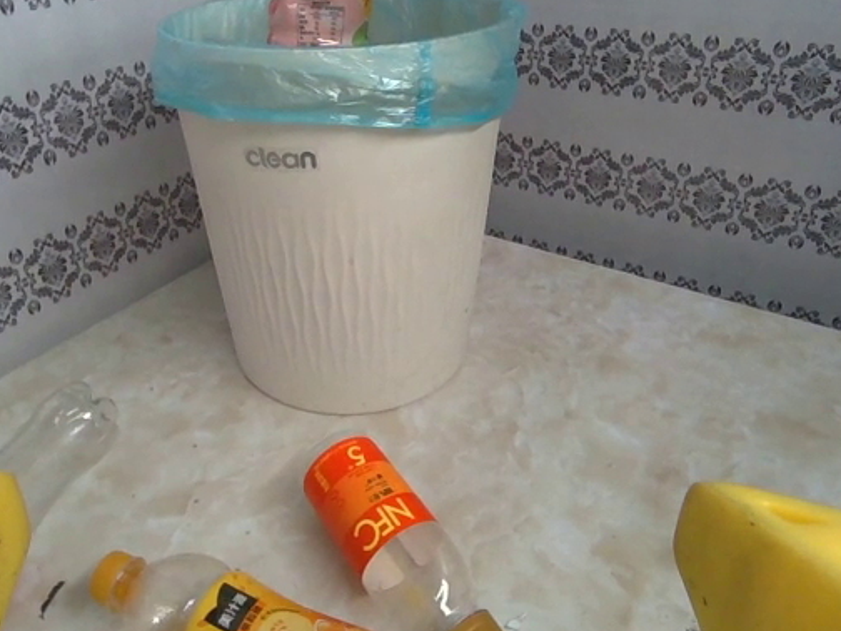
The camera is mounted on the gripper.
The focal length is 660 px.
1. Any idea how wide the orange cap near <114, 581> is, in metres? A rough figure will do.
Around 0.03 metres, I'd say.
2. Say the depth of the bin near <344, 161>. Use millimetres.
The bin near <344, 161> sits about 410 millimetres away.
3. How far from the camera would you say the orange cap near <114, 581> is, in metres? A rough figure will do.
The orange cap near <114, 581> sits about 0.37 metres away.
